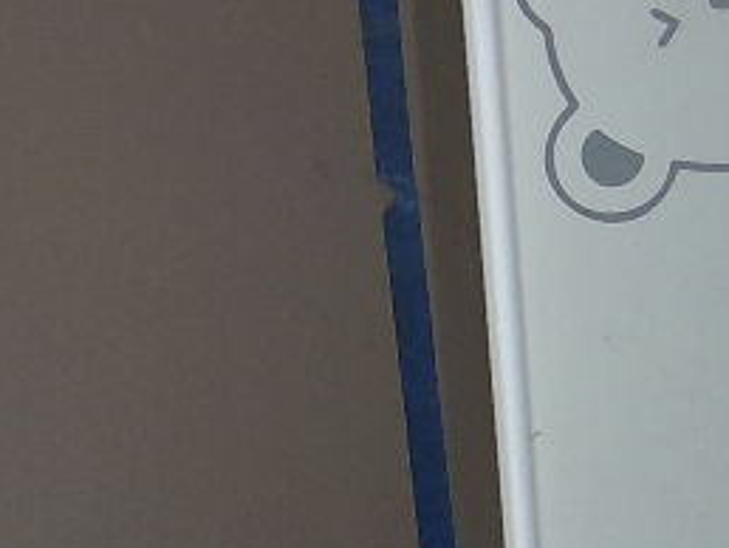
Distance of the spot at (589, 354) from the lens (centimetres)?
36.1 cm
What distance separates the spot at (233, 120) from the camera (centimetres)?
34.9 cm
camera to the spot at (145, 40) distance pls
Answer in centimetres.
34.4 cm
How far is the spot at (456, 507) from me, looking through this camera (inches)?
14.5 in
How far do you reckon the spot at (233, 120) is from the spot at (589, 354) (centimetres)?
11.5 cm
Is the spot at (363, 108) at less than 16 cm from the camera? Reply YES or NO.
NO
